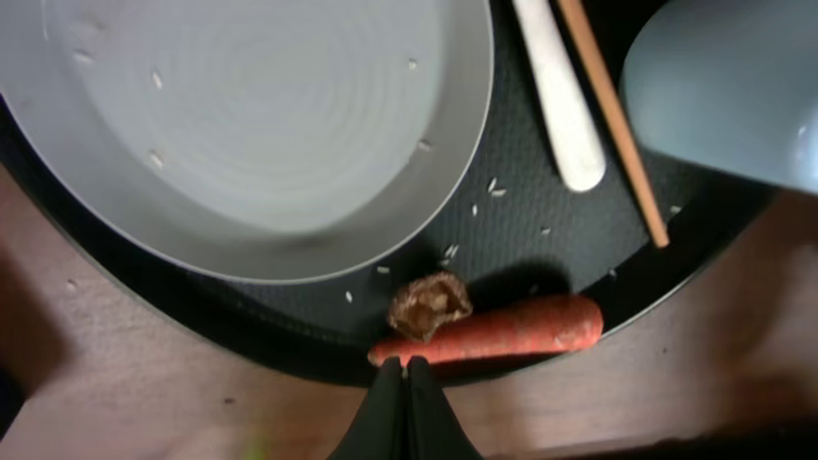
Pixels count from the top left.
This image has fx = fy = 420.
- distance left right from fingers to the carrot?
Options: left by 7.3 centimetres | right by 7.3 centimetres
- right by 7.3 centimetres
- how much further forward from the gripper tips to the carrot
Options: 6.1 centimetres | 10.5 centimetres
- 10.5 centimetres
